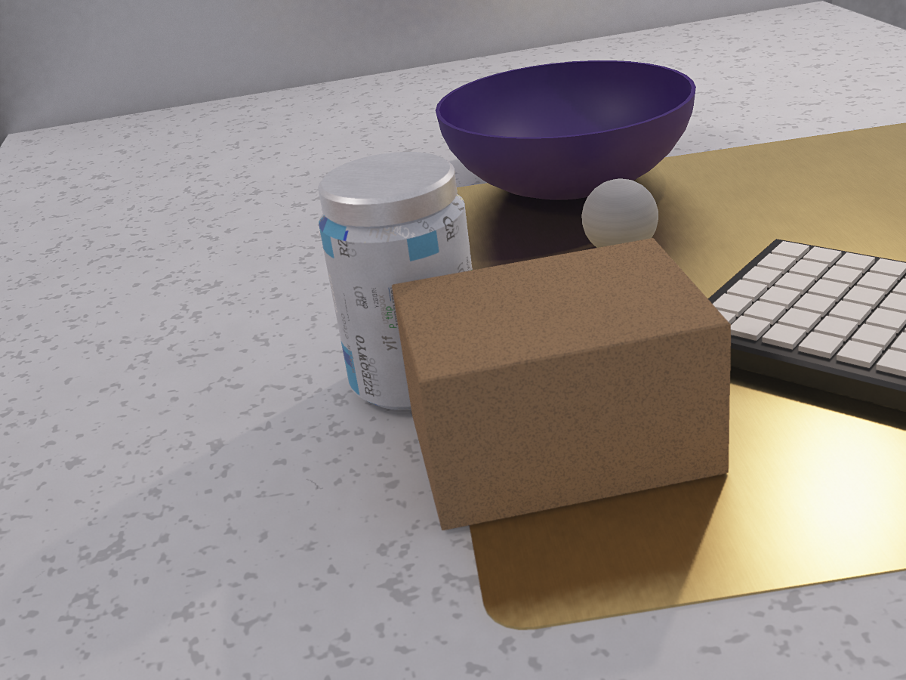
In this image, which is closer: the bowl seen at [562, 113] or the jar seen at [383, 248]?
The closer one is the jar.
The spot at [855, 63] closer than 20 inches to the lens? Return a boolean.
False
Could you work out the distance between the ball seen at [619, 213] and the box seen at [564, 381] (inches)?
Estimated: 9.5 inches.
